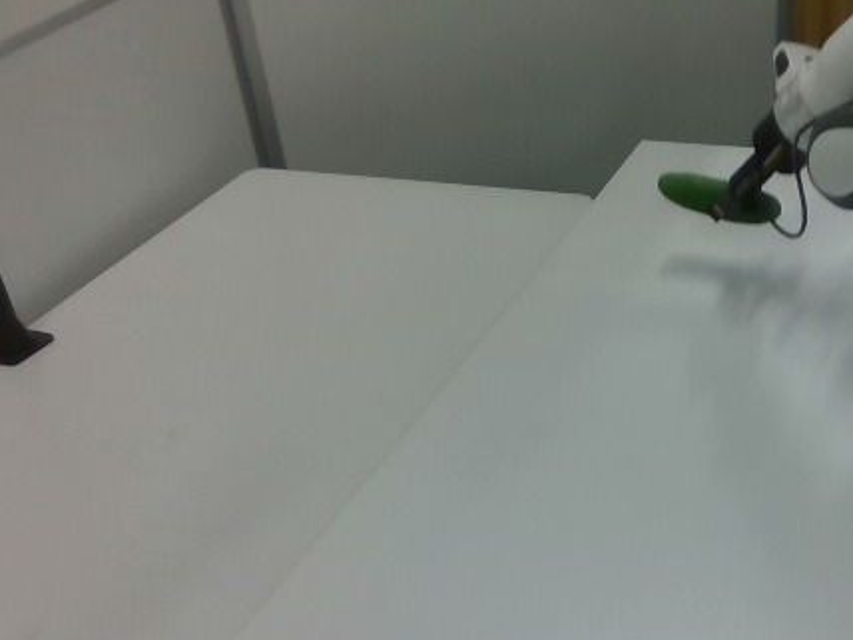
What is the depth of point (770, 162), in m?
1.394
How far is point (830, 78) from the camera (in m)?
1.272
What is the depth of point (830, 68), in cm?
126.7
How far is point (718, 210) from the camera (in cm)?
149.3
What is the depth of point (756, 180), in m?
1.417
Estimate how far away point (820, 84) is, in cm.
128.9
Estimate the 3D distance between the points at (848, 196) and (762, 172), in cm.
20.9
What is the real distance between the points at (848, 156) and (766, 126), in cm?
20.8
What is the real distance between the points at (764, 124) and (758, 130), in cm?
1.3
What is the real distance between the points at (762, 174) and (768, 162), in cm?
1.9
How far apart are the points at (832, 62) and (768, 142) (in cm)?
13.6
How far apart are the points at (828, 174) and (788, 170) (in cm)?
18.8
